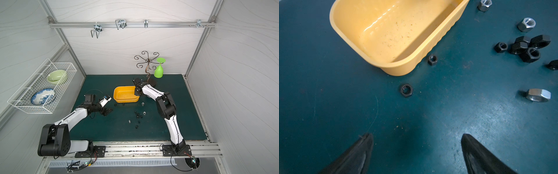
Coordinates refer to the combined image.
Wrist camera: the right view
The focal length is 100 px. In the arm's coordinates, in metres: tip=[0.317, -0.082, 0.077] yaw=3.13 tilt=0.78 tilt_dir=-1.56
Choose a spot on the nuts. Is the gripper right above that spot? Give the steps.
Nuts: pixel (526, 48)
Where the gripper would land: (418, 130)
Offset right in the picture ≈ 0.198 m
Offset up in the picture ≈ 0.130 m
Picture right, in the arm's axes = (cos(yaw), sin(yaw)) = (cos(3.13), sin(3.13)) = (-1.000, 0.012)
Picture up, in the arm's axes = (-sin(yaw), cos(yaw)) = (-0.012, -1.000)
Move = offset right × picture right + offset up × picture up = 0.198 × (-1.000, 0.012) + 0.130 × (-0.012, -1.000) = (-0.200, -0.128) m
Target = tip + move = (0.317, -0.082) + (-0.200, -0.128) = (0.117, -0.210) m
Distance to move = √((-0.200)² + (-0.128)²) = 0.237 m
Lined up (within 0.02 m)? 0.237 ≥ 0.02, so no
